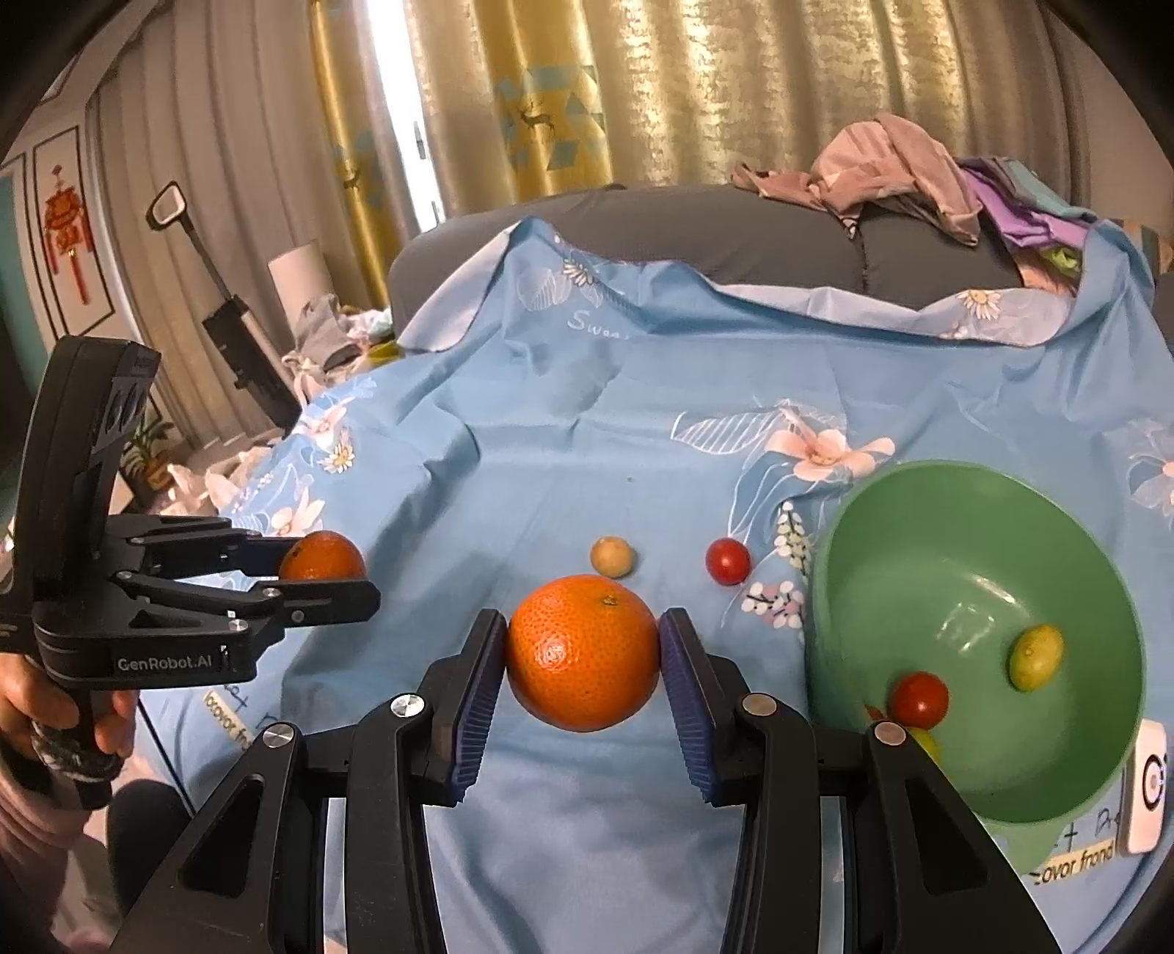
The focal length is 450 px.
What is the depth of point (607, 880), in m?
0.143
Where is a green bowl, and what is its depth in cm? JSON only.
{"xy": [939, 561], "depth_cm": 21.4}
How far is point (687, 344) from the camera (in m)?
0.541
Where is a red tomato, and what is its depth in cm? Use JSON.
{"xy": [727, 561], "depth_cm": 25.4}
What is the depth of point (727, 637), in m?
0.227
